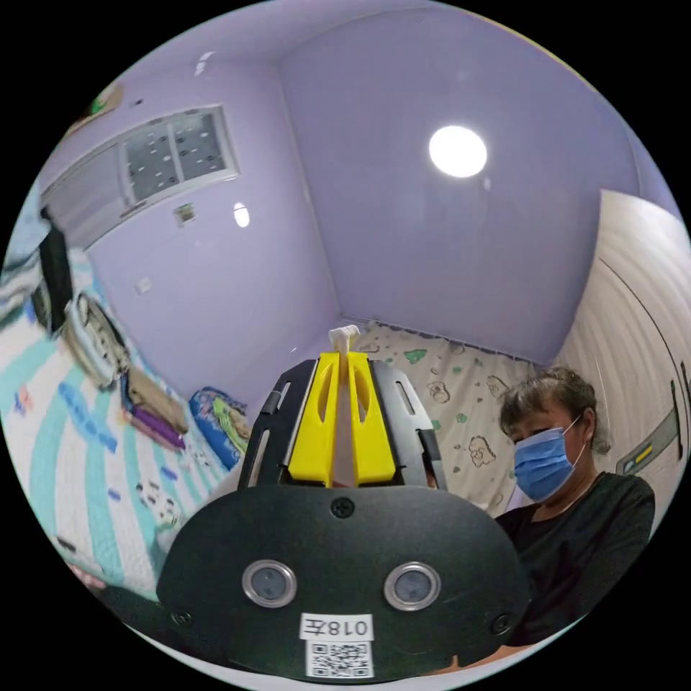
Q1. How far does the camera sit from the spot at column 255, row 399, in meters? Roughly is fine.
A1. 2.55 m

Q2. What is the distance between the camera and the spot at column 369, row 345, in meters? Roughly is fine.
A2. 2.66 m

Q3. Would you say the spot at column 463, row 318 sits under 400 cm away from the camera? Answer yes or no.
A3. yes

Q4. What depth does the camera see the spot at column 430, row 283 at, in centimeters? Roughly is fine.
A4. 222 cm

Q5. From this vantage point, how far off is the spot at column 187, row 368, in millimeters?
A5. 1733 mm

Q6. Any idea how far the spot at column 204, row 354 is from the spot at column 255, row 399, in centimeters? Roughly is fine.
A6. 96 cm

